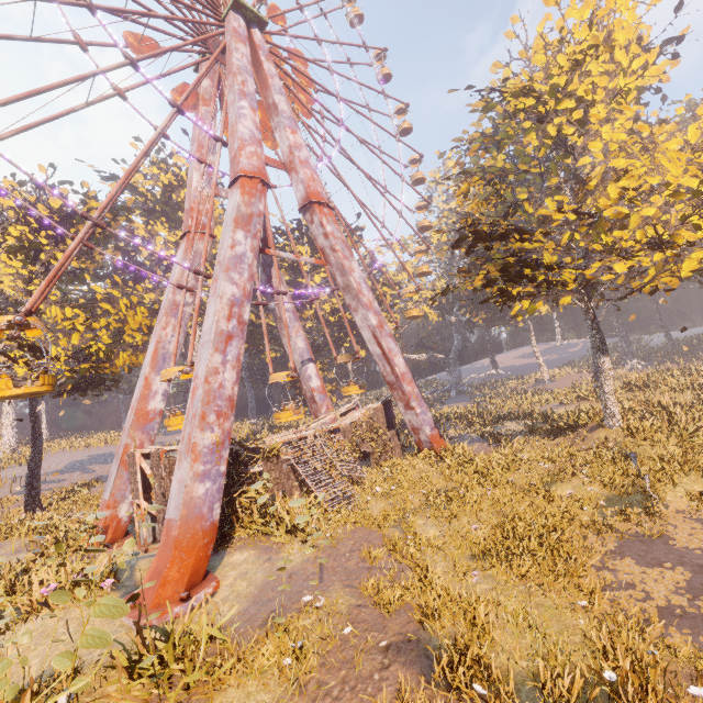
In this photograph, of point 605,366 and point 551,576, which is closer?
point 551,576

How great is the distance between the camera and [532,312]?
1722 cm

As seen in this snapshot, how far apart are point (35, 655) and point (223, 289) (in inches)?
447

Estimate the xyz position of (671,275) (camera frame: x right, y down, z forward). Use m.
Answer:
(15.59, -3.72, 17.11)

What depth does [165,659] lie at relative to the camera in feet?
22.9

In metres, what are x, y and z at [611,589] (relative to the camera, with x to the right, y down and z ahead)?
(5.84, 5.35, 7.90)

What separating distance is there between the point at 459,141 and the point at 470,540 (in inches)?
1348

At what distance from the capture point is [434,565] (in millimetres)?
9969

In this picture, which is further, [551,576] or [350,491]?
[350,491]

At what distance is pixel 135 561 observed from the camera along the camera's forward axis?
39.0ft

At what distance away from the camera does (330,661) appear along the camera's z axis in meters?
6.35

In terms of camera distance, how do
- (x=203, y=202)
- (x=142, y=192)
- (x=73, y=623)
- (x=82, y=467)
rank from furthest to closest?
1. (x=142, y=192)
2. (x=82, y=467)
3. (x=203, y=202)
4. (x=73, y=623)

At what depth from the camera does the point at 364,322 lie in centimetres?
2009

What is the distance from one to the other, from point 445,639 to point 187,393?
49013mm

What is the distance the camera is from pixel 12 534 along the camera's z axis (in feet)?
58.8

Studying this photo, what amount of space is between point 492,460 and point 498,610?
31.4 feet

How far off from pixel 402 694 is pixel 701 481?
1278cm

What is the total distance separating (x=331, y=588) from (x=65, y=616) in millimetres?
7469

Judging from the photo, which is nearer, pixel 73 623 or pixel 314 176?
pixel 73 623

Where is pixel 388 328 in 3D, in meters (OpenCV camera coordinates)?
(2.13, -1.31, 20.38)

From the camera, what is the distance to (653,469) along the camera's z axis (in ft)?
41.7

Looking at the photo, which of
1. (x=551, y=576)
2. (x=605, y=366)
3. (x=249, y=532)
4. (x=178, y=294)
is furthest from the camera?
(x=178, y=294)

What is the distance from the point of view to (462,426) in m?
29.1
